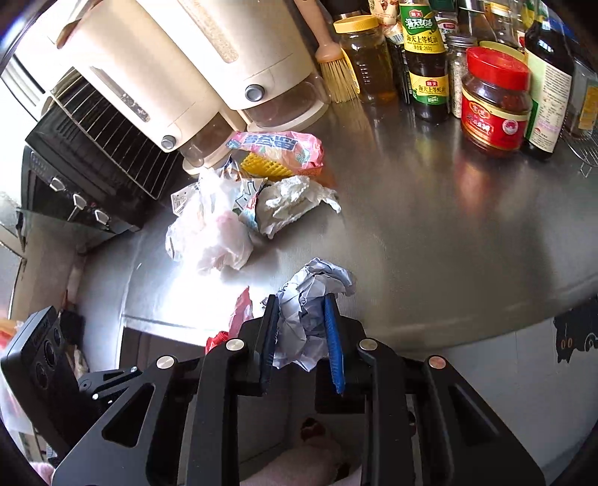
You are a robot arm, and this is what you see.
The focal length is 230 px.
- For my depth test, please say which of the point at column 307, row 276 and the point at column 362, row 242 is the farther object.
- the point at column 362, row 242
- For this image, determine the depth of the point at column 350, row 138. (in centimetres) Round it.
- 27 centimetres
- depth check: the point at column 201, row 267 vs the point at column 464, row 338, which is farther
- the point at column 201, row 267
